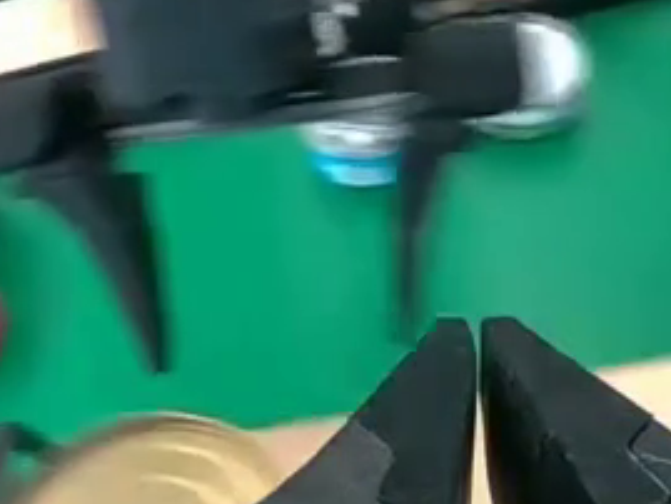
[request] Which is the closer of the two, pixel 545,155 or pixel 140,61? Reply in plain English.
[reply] In this photo, of pixel 545,155 and pixel 140,61, the one closer to the camera is pixel 140,61.
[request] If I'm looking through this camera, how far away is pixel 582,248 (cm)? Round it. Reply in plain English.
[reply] The z-distance from the camera to pixel 582,248 is 45 cm.
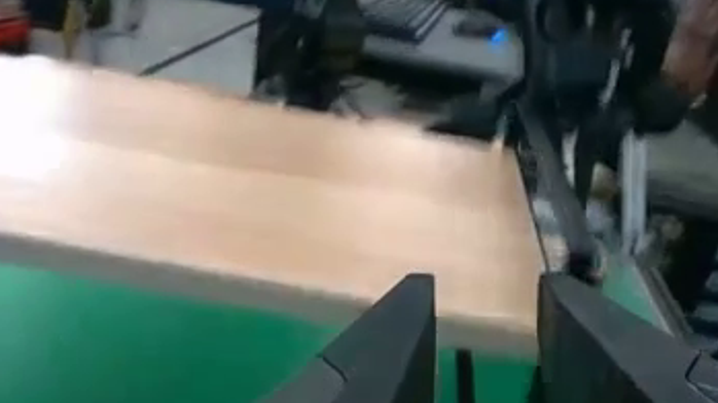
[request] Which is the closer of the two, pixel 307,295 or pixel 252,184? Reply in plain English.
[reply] In this photo, of pixel 307,295 and pixel 252,184, the one closer to the camera is pixel 307,295.
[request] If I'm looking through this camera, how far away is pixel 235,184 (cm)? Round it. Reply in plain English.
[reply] The z-distance from the camera to pixel 235,184 is 31 cm.
